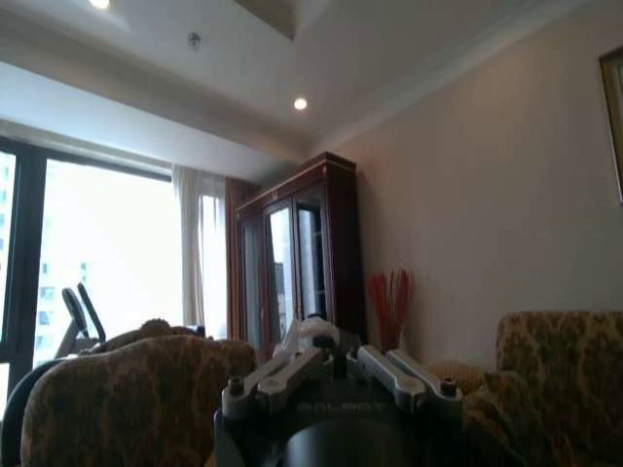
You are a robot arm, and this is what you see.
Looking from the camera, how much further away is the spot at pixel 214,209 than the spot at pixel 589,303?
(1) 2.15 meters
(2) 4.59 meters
(1)
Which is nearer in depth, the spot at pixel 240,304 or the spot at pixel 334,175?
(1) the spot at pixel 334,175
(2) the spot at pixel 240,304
(1)
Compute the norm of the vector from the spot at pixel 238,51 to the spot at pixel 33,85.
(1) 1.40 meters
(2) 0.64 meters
(1)
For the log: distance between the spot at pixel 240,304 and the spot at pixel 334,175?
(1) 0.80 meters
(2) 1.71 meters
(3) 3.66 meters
(2)
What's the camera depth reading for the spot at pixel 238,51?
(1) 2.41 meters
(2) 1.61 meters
(1)
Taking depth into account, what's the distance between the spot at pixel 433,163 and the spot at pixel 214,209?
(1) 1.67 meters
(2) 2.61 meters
(2)
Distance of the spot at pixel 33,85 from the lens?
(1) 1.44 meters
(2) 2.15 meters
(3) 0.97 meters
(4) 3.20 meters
(2)
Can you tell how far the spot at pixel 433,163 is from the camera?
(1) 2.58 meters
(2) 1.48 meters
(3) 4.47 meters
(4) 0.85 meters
(1)
